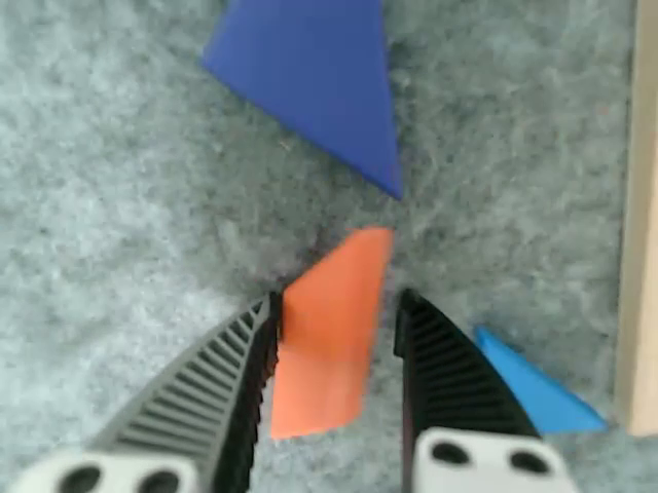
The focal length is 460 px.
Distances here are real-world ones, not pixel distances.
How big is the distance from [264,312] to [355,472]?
0.067m

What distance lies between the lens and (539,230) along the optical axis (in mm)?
109

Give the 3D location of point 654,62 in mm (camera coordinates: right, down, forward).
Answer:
(63, -36, 89)

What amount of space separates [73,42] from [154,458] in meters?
0.077

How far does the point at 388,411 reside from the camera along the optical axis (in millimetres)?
133

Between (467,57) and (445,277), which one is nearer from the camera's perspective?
(467,57)

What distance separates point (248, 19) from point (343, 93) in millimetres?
21

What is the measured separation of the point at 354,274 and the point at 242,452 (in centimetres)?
4.4

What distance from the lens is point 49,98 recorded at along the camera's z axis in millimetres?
93

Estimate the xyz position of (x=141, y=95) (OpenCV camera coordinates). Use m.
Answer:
(-0.037, -0.031, 0.093)

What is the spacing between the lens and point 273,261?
0.362ft

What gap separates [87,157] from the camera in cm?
9.8

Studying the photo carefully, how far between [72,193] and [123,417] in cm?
4.9

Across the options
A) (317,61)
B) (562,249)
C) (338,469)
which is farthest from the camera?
(338,469)

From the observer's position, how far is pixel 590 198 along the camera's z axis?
0.349 feet

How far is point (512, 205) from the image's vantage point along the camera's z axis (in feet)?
0.349

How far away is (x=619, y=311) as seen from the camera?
0.393 feet

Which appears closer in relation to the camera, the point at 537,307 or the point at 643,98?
the point at 643,98

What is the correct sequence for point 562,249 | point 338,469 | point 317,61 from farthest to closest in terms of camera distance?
point 338,469 > point 562,249 > point 317,61

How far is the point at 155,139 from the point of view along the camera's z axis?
9.7 cm

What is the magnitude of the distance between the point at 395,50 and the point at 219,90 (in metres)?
0.036

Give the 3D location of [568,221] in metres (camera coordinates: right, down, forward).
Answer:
(0.056, -0.007, 0.109)

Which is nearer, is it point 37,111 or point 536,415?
point 37,111
